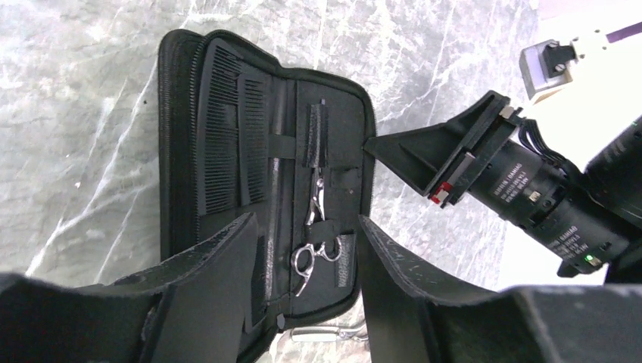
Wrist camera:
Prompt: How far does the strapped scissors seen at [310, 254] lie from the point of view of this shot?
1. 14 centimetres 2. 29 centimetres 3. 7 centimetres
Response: 2

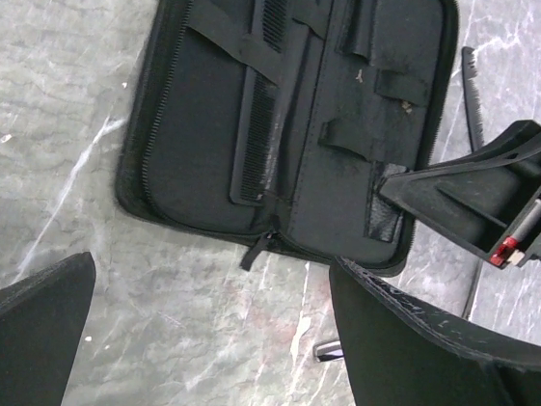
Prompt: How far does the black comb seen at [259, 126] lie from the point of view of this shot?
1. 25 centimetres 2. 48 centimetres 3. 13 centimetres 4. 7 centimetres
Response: 1

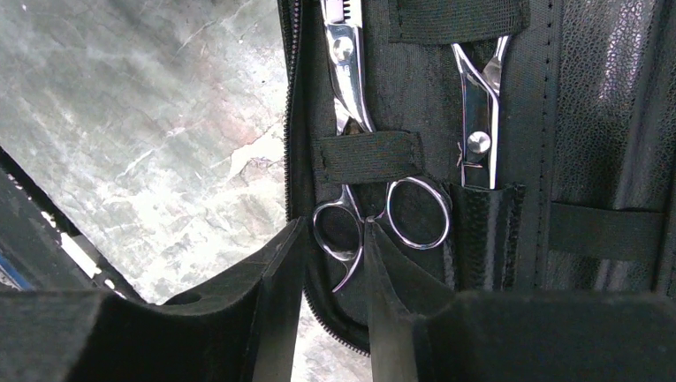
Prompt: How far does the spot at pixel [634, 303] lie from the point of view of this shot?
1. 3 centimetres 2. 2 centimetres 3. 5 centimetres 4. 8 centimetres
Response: 1

